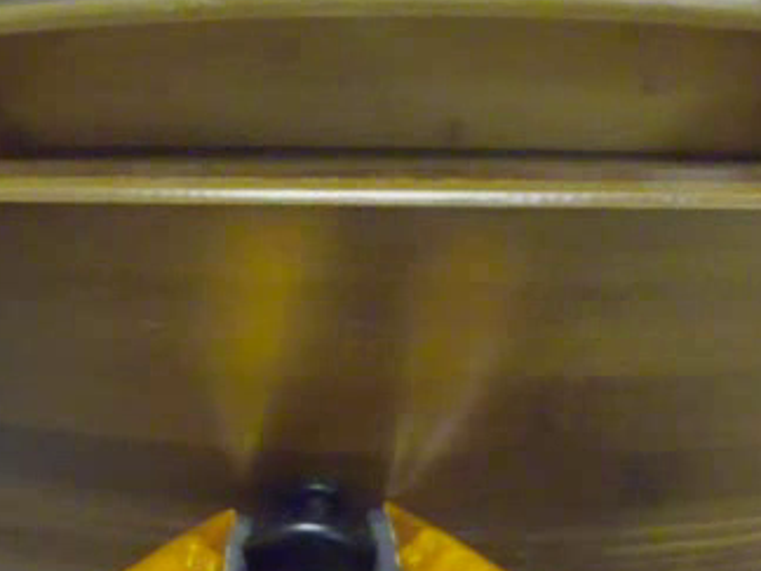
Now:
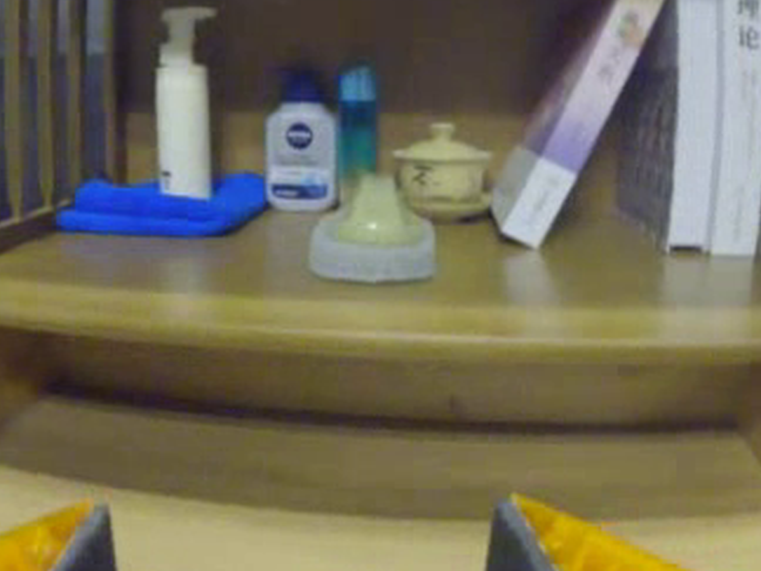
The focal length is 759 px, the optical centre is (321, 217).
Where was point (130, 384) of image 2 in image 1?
[89, 138]
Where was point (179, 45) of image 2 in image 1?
out of view
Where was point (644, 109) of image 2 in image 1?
out of view
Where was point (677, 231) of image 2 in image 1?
out of view
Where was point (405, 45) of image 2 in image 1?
out of view
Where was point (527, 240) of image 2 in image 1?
out of view
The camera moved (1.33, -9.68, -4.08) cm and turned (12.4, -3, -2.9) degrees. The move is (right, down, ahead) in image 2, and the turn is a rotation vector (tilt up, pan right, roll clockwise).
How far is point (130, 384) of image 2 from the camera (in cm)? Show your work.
Same point in image 1: (89, 138)
Lens distortion: too large to triangulate
Depth by eye ~ 50.4 cm
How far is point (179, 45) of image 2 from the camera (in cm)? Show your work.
Same point in image 1: out of view, so can't triangulate
Depth by eye ~ 61.0 cm
